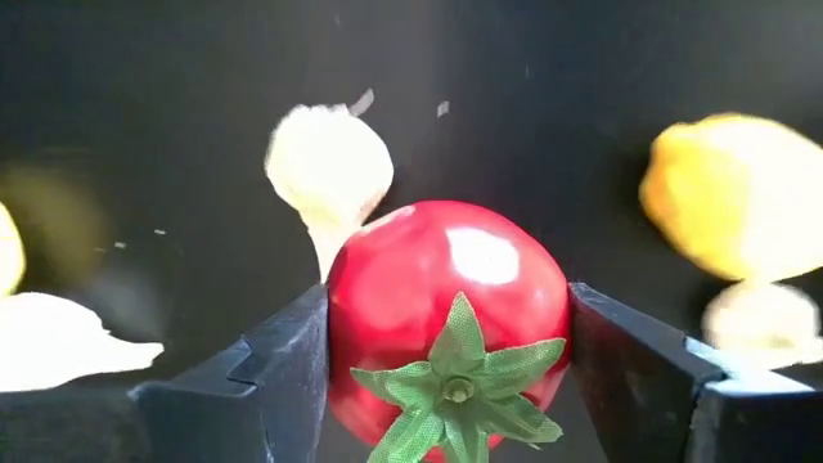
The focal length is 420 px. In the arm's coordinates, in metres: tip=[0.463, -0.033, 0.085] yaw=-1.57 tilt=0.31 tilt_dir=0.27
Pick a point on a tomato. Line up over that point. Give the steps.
Tomato: pixel (444, 251)
Spot straight below the gripper: (459, 303)
Gap right in the picture ≈ -0.004 m
Gap up in the picture ≈ 0.016 m
Picture right, in the arm's axes = (cos(yaw), sin(yaw)) = (cos(-1.57), sin(-1.57)) = (0.001, -1.000)
Picture up, in the arm's axes = (-sin(yaw), cos(yaw)) = (1.000, 0.001)
Move = gap right · picture right + gap up · picture up = -0.004 · (0.001, -1.000) + 0.016 · (1.000, 0.001) = (0.016, 0.004) m
Goal = tip + move = (0.463, -0.033) + (0.016, 0.004) = (0.479, -0.029) m
Distance to move = √(0.016² + 0.004²) = 0.016 m
Lined up before the move (within 0.02 m)? 0.016 < 0.02, so yes
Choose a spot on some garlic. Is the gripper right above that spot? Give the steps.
Garlic: pixel (761, 317)
Spot straight below the gripper: (459, 303)
Gap right in the picture ≈ 0.116 m
Gap up in the picture ≈ -0.016 m
Picture right, in the arm's axes = (cos(yaw), sin(yaw)) = (cos(-1.57), sin(-1.57)) = (0.001, -1.000)
Picture up, in the arm's axes = (-sin(yaw), cos(yaw)) = (1.000, 0.001)
Move = gap right · picture right + gap up · picture up = 0.116 · (0.001, -1.000) + (-0.016) · (1.000, 0.001) = (-0.016, -0.116) m
Goal = tip + move = (0.463, -0.033) + (-0.016, -0.116) = (0.447, -0.149) m
Distance to move = √((-0.016)² + (-0.116)²) = 0.117 m
Lined up (within 0.02 m)? 0.117 ≥ 0.02, so no
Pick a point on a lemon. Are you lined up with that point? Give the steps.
Lemon: pixel (733, 180)
Spot straight below the gripper: (459, 303)
Gap right in the picture ≈ 0.090 m
Gap up in the picture ≈ 0.035 m
Picture right, in the arm's axes = (cos(yaw), sin(yaw)) = (cos(-1.57), sin(-1.57)) = (0.001, -1.000)
Picture up, in the arm's axes = (-sin(yaw), cos(yaw)) = (1.000, 0.001)
Move = gap right · picture right + gap up · picture up = 0.090 · (0.001, -1.000) + 0.035 · (1.000, 0.001) = (0.035, -0.090) m
Goal = tip + move = (0.463, -0.033) + (0.035, -0.090) = (0.498, -0.123) m
Distance to move = √(0.035² + (-0.090)²) = 0.097 m
Lined up (within 0.02 m)? 0.097 ≥ 0.02, so no
